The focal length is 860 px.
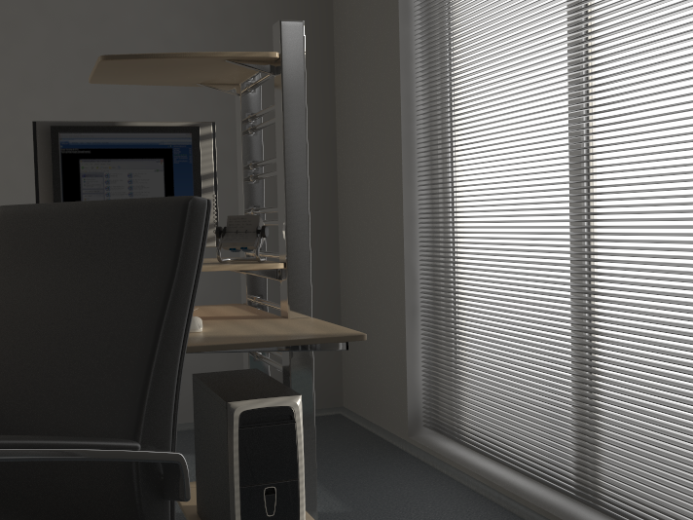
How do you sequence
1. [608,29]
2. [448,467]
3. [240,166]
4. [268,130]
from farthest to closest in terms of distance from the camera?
[268,130]
[448,467]
[240,166]
[608,29]

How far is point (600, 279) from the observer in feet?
8.51

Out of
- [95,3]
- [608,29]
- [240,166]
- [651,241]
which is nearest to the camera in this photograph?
[651,241]

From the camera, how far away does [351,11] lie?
4185mm

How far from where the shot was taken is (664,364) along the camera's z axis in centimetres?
237

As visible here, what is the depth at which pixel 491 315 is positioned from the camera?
10.4 ft

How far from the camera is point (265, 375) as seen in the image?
2.51 meters

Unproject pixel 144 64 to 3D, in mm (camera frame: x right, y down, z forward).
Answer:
(-572, -552, 2435)

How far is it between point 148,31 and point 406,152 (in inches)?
55.2

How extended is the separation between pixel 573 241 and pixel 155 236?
1.91 m

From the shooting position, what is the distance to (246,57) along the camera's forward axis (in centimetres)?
238

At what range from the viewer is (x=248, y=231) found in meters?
2.48

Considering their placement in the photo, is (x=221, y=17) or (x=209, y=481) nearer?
(x=209, y=481)

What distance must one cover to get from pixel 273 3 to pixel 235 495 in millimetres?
2864

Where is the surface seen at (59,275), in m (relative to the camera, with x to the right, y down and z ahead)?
(-0.45, 0.02, 1.36)

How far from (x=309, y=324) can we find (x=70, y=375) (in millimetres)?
1050

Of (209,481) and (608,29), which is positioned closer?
(209,481)

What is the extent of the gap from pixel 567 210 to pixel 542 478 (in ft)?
2.97

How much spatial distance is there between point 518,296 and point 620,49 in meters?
0.88

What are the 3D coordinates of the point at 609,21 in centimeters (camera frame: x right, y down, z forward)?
(77, -70, 255)

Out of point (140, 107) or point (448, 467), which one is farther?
point (140, 107)

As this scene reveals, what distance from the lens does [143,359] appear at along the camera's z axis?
1190 mm

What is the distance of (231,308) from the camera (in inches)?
109
